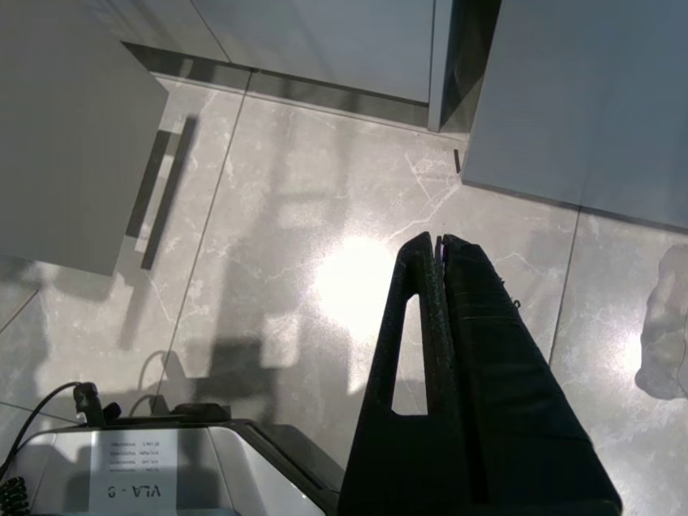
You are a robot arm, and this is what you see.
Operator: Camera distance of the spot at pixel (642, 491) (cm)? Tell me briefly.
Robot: Somewhere near 74.0 cm.
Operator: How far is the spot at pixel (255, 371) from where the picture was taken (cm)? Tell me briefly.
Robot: Around 86.4 cm.
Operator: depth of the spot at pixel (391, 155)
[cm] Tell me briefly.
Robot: Somewhere near 88.2 cm.
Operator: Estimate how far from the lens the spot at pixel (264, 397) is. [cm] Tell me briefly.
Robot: Roughly 85.7 cm.
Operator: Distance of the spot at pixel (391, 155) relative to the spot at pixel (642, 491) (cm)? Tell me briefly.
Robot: The distance is about 66.3 cm.
